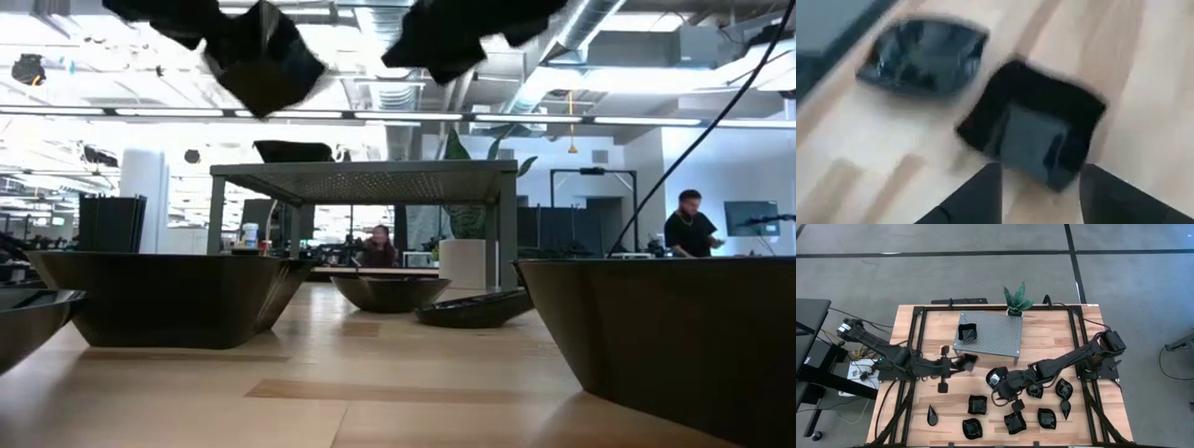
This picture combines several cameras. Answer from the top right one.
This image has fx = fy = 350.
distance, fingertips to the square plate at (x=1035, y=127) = 157 mm
